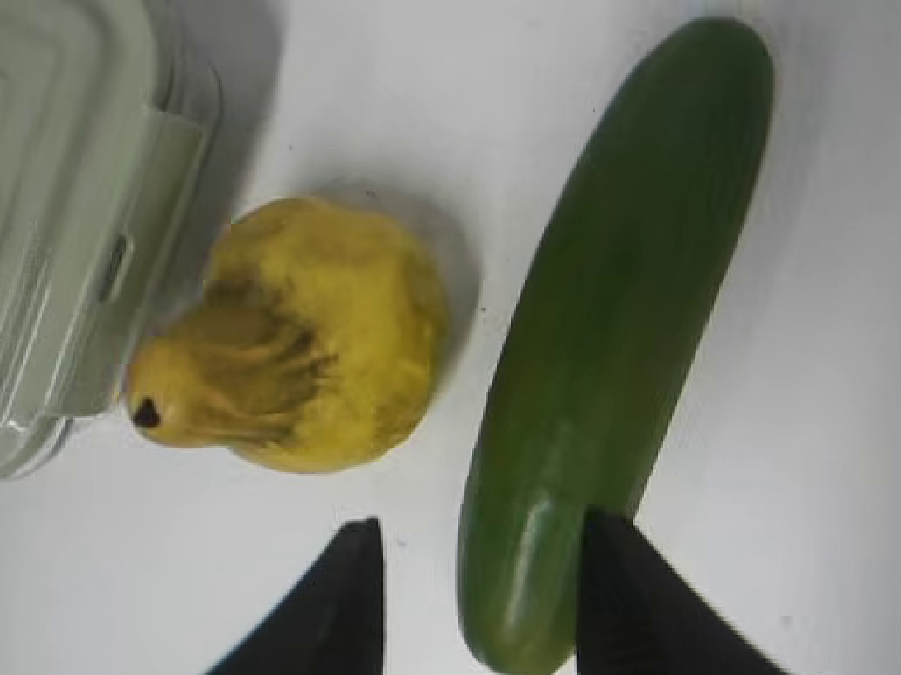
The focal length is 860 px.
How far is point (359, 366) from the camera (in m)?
0.207
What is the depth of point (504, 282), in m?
0.254
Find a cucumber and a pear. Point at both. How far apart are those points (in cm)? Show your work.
Cucumber: pixel (606, 334), depth ≈ 21.0 cm
Pear: pixel (293, 338), depth ≈ 19.9 cm
Difference in the image plane ≈ 7.4 cm
Depth difference = 21.0 - 19.9 = 1.1 cm
Straight-line distance = √(difference in the image plane² + depth difference²) = √(7.4² + 1.1²) = 7.5 cm
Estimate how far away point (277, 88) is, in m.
0.266
